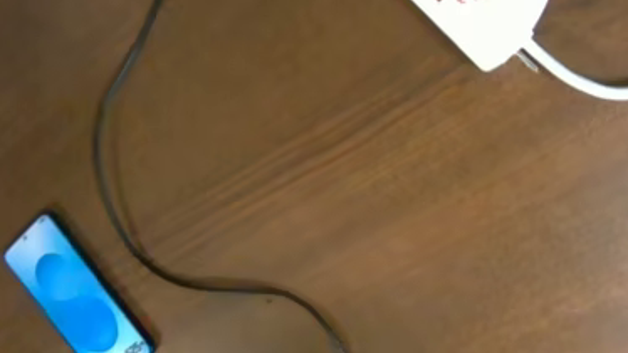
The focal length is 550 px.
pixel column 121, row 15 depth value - 45.8 cm
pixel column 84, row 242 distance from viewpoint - 50.4 cm
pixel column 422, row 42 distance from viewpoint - 38.2 cm
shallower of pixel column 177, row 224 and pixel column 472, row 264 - Pixel column 472, row 264
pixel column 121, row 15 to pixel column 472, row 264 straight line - 34.1 cm
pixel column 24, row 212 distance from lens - 52.1 cm
